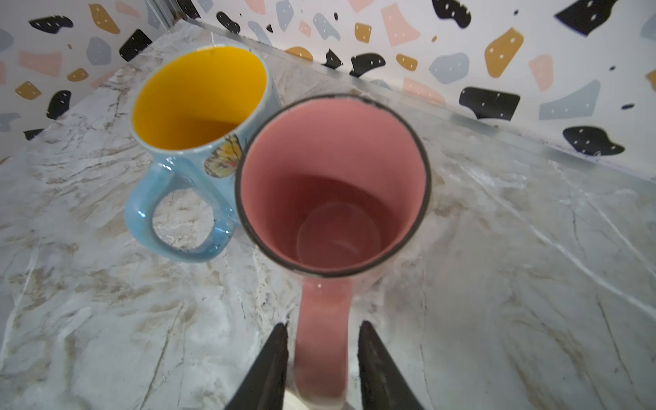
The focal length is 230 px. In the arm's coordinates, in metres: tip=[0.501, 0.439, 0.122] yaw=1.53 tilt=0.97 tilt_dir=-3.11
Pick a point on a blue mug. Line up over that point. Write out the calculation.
Blue mug: pixel (206, 101)
Going straight down, the gripper lands at: (320, 334)
Offset right in the picture ~ -0.084 m
Offset up in the picture ~ 0.143 m
Picture right, in the arm's axes = (cos(yaw), sin(yaw)) = (cos(1.53), sin(1.53)) = (0.041, 0.999)
Picture up, in the arm's axes = (-sin(yaw), cos(yaw)) = (-0.999, 0.041)
Move = offset right * picture right + offset up * picture up = -0.084 * (0.041, 0.999) + 0.143 * (-0.999, 0.041) = (-0.146, -0.078) m
Goal = tip + move = (0.501, 0.439) + (-0.146, -0.078) = (0.355, 0.361) m
Distance to move = sqrt((-0.146)**2 + (-0.078)**2) = 0.166 m
Lined up already (within 0.02 m)? 0.166 >= 0.02, so no
